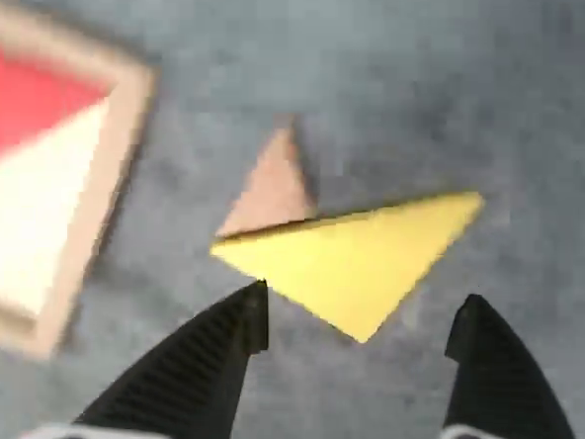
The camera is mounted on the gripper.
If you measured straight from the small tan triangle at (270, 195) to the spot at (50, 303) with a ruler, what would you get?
roughly 9 cm
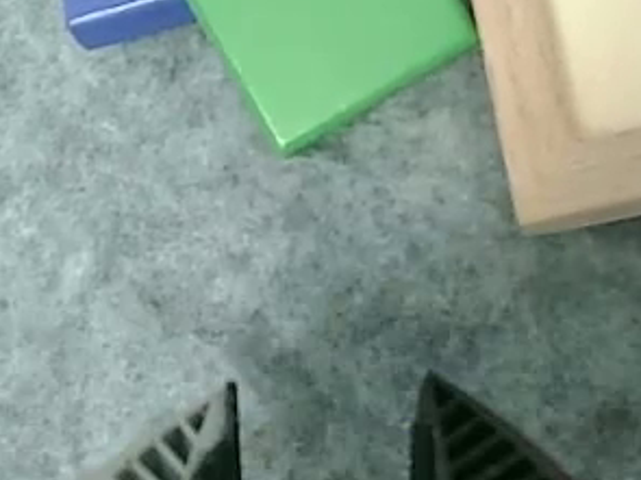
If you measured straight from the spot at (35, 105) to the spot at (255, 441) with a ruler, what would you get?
roughly 7 cm
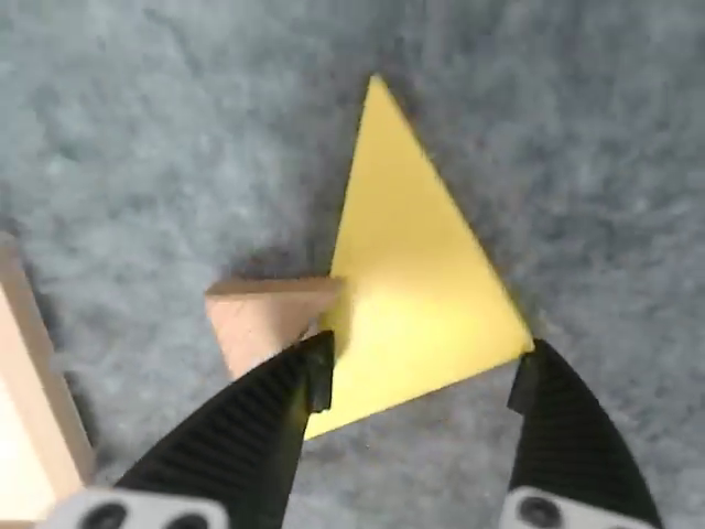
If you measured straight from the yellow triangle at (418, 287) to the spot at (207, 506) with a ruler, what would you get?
roughly 6 cm
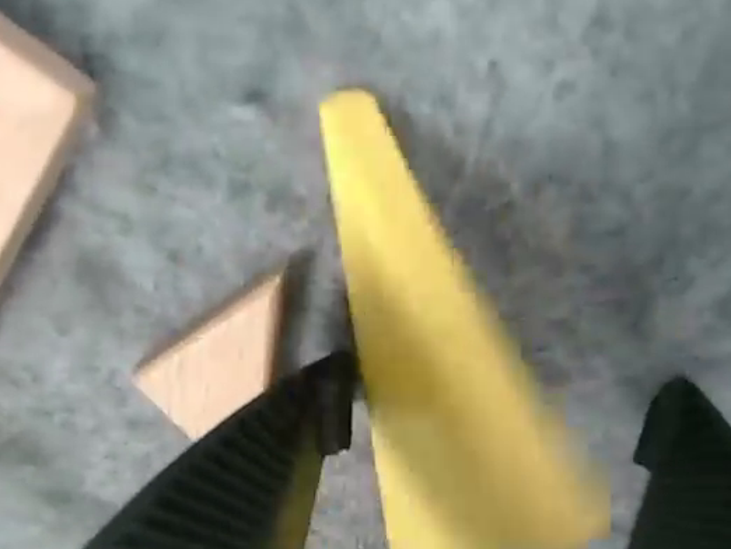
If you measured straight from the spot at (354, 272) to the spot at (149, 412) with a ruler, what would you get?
roughly 6 cm
